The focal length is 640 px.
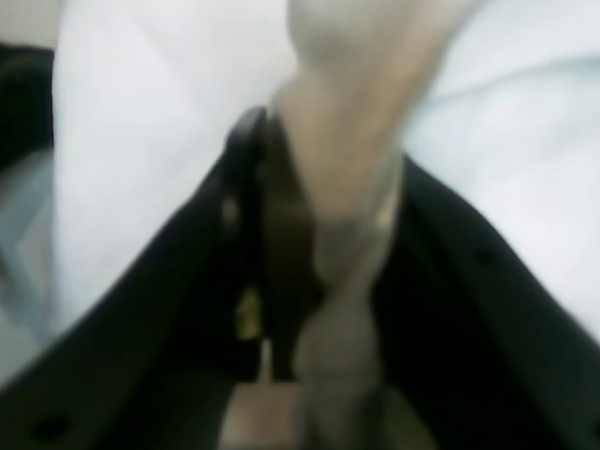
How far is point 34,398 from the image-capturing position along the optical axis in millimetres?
63

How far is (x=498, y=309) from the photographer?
2.79 inches

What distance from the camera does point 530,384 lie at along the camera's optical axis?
0.061 metres

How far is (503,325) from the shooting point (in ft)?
0.224

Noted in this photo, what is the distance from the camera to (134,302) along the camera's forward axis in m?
0.077

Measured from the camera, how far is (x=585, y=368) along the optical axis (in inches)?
2.48

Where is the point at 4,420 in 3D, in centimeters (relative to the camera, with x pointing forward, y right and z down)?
(6.0, -2.7, 1.8)

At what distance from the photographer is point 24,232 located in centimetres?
28.5

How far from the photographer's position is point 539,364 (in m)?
0.063

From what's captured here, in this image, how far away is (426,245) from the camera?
8.4 cm

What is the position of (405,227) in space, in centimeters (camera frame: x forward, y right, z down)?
(8.9, 1.5, 0.0)
